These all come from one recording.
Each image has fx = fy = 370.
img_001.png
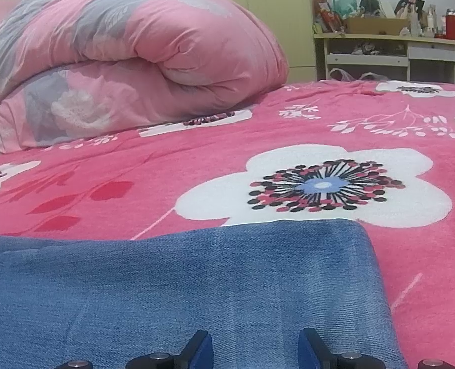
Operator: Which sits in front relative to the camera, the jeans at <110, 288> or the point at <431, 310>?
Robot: Going with the point at <431, 310>.
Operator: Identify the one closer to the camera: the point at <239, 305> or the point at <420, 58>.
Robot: The point at <239, 305>, it seems.
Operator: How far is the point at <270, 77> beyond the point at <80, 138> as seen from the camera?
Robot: Depth difference is 12.1 centimetres.
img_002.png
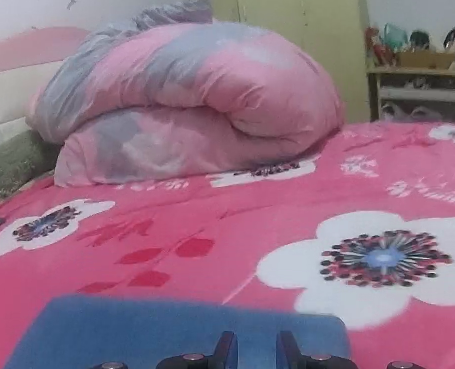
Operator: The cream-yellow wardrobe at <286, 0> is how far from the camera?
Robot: Roughly 199.1 centimetres.
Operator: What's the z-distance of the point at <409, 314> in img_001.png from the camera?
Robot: I'd estimate 15.7 centimetres.
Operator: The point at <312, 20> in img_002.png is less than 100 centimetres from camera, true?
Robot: no
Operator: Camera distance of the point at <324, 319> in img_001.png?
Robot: It's roughly 15.0 centimetres from the lens.
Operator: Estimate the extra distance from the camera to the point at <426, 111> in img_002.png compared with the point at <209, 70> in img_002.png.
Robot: Just about 111.9 centimetres.
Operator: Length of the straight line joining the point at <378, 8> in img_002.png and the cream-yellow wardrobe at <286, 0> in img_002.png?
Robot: My estimate is 61.7 centimetres.
